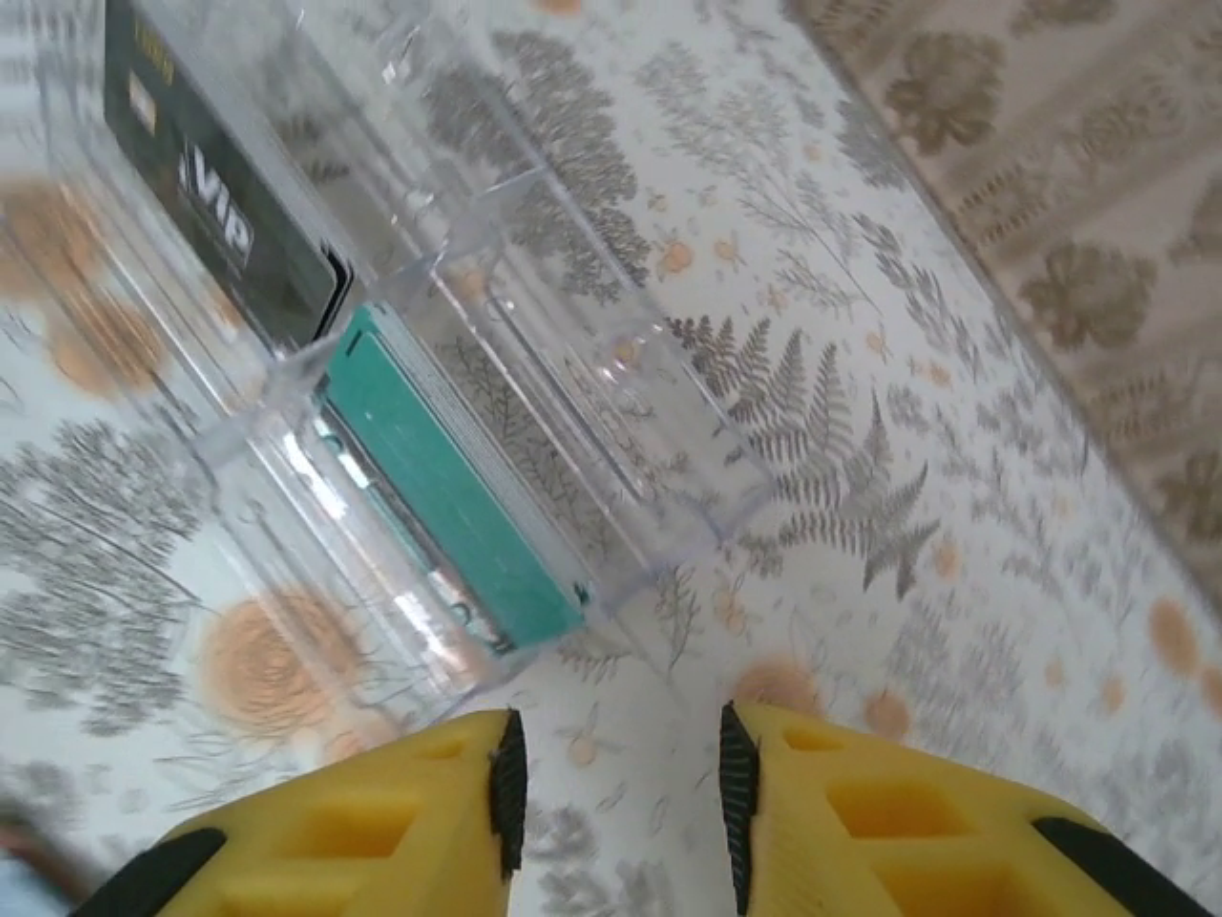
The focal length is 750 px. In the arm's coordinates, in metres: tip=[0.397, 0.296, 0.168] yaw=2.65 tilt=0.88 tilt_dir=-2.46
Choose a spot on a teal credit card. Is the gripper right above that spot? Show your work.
Teal credit card: pixel (449, 488)
Spot straight below the gripper: (401, 739)
Error right in the image ≈ -0.004 m
Error up in the image ≈ 0.059 m
Image right, in the arm's axes = (cos(yaw), sin(yaw)) = (cos(2.65), sin(2.65)) = (-0.882, 0.472)
Image up, in the arm's axes = (-sin(yaw), cos(yaw)) = (-0.472, -0.882)
Move = error right * image right + error up * image up = -0.004 * (-0.882, 0.472) + 0.059 * (-0.472, -0.882) = (-0.024, -0.054) m
New position = tip + move = (0.397, 0.296) + (-0.024, -0.054) = (0.373, 0.242) m
Distance to move = sqrt((-0.024)^2 + (-0.054)^2) = 0.059 m
Lined up (within 0.02 m)? 0.059 >= 0.02, so no
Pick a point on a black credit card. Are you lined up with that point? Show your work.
Black credit card: pixel (201, 191)
Spot straight below the gripper: (401, 739)
Error right in the image ≈ -0.073 m
Error up in the image ≈ 0.137 m
Image right, in the arm's axes = (cos(yaw), sin(yaw)) = (cos(2.65), sin(2.65)) = (-0.882, 0.472)
Image up, in the arm's axes = (-sin(yaw), cos(yaw)) = (-0.472, -0.882)
Move = error right * image right + error up * image up = -0.073 * (-0.882, 0.472) + 0.137 * (-0.472, -0.882) = (0.000, -0.155) m
New position = tip + move = (0.397, 0.296) + (0.000, -0.155) = (0.397, 0.141) m
Distance to move = sqrt(0.000^2 + (-0.155)^2) = 0.155 m
Lined up (within 0.02 m)? 0.155 >= 0.02, so no
